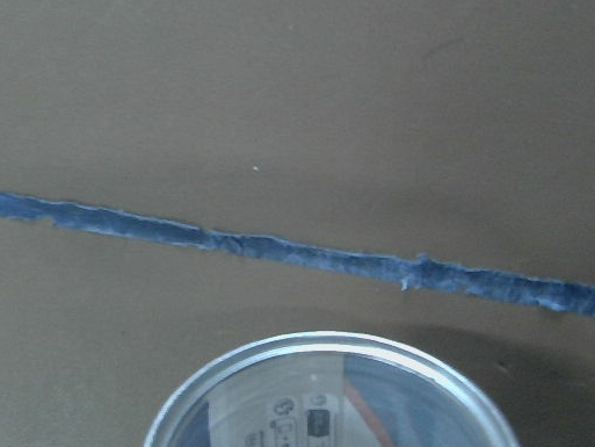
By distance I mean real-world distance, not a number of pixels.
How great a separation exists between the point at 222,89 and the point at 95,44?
0.042m

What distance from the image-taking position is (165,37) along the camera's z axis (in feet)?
0.521

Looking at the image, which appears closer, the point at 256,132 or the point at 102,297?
the point at 256,132

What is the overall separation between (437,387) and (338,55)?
94 millimetres

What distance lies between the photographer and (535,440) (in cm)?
18.1

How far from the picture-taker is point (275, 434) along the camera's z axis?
0.147 meters

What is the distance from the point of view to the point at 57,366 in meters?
0.207

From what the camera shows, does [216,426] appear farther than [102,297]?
No

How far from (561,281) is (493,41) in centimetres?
7.4

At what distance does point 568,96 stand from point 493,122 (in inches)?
0.79

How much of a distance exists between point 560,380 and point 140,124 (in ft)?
0.511

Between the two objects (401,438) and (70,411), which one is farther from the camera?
(70,411)

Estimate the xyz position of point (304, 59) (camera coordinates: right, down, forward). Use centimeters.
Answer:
(0.2, -4.7, 15.5)

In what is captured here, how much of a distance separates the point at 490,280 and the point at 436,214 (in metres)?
0.026

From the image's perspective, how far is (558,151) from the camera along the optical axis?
0.500 ft

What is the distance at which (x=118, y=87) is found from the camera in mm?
166

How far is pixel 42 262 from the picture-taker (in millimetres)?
192

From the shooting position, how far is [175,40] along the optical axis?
0.159 meters

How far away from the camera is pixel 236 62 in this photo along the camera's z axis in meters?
0.158

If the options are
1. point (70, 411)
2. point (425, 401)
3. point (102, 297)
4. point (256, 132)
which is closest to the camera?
point (425, 401)

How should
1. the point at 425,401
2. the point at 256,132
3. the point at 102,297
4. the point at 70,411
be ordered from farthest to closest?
the point at 70,411 > the point at 102,297 > the point at 256,132 > the point at 425,401

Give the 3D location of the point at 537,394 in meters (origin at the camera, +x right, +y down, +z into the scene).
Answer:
(0.077, 0.055, 0.176)

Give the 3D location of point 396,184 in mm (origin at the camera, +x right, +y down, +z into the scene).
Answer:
(30, -12, 162)
